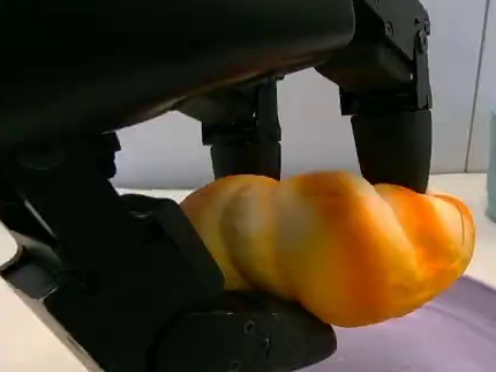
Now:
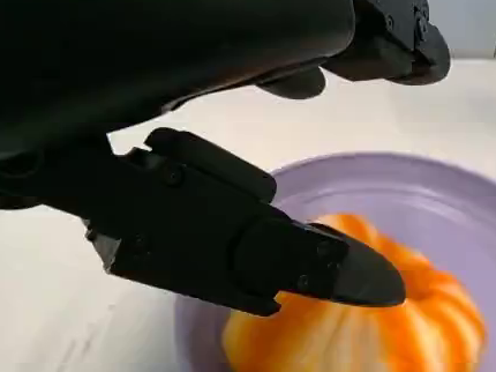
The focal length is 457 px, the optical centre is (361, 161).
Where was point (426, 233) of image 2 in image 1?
[397, 335]
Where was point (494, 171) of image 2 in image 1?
[470, 272]
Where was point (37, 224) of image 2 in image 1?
out of view
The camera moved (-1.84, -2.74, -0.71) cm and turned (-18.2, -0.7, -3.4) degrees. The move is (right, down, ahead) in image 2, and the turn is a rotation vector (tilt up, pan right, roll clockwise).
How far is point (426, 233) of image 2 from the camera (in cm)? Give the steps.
Same point in image 1: (397, 335)
Lens distortion: small
Corrected for the turn = (397, 335) rotated by (18.2, 0.7, 3.4) degrees = (395, 184)
Shift in y = 184 − 233 = -49 px
Pixels from centre = 184 − 161 = 23 px
Depth = (focal length × move down − pixels from centre × move ahead) / shift = (457 × (-2.74) − 23 × (-0.71)) / (-49) = (-1252.18 − (-16.33)) / (-49) = -1235.85 / (-49) = 25.2 cm
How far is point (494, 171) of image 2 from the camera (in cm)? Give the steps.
Same point in image 1: (470, 272)
Lens distortion: small
Corrected for the turn = (470, 272) rotated by (18.2, 0.7, 3.4) degrees = (471, 131)
Shift in y = 131 − 171 = -40 px
Pixels from centre = 131 − 161 = -30 px
Depth = (focal length × move down − pixels from centre × move ahead) / shift = (457 × (-2.74) − (-30) × (-0.71)) / (-40) = (-1252.18 − 21.3) / (-40) = -1273.48 / (-40) = 31.8 cm
